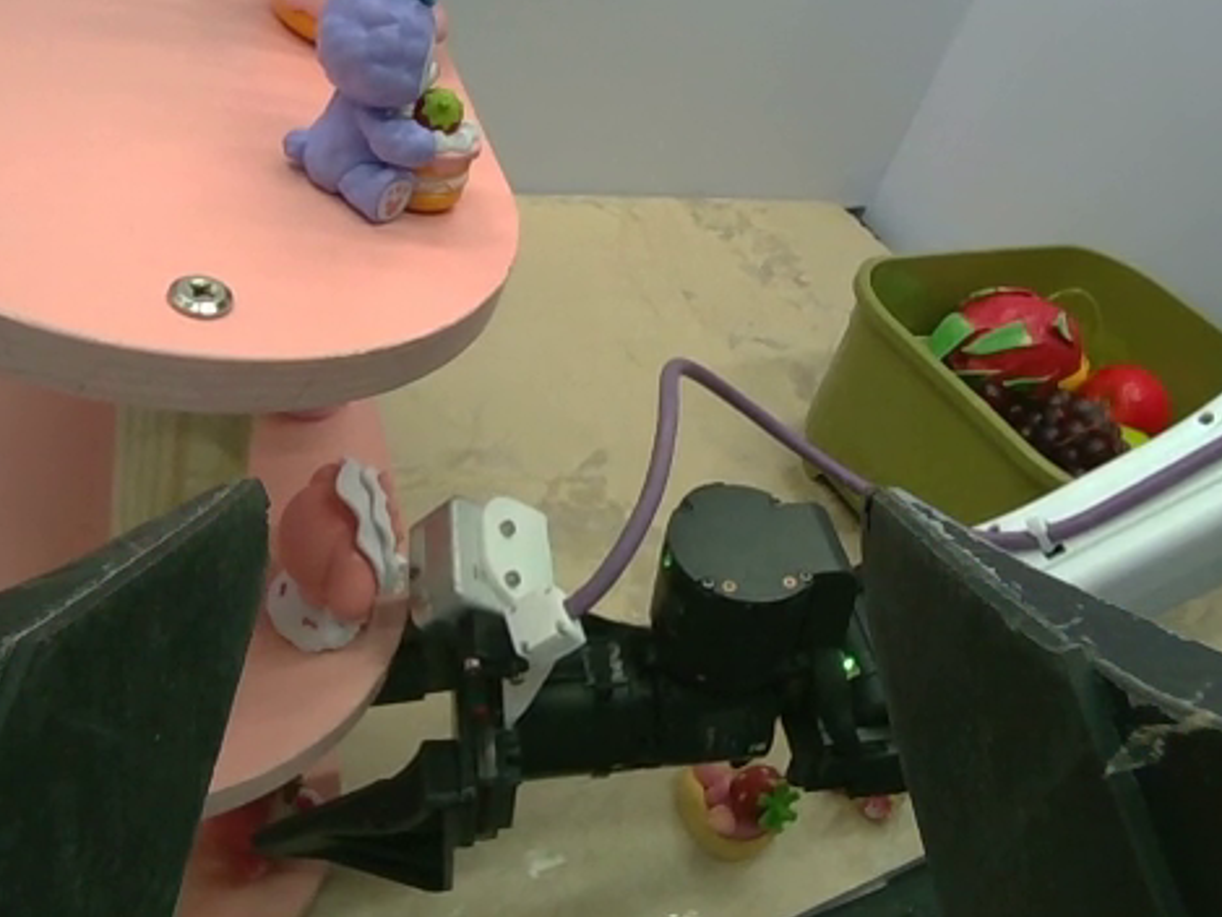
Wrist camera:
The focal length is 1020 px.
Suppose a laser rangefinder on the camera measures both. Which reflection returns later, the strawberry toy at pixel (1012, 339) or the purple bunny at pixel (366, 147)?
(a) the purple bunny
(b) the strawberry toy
b

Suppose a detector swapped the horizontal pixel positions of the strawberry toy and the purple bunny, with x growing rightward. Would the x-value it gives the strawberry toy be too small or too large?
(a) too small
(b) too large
a

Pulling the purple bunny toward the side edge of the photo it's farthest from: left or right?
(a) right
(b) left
a

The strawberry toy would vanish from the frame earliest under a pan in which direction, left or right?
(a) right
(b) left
b

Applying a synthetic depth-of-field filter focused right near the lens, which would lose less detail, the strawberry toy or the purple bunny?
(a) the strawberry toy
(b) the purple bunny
b

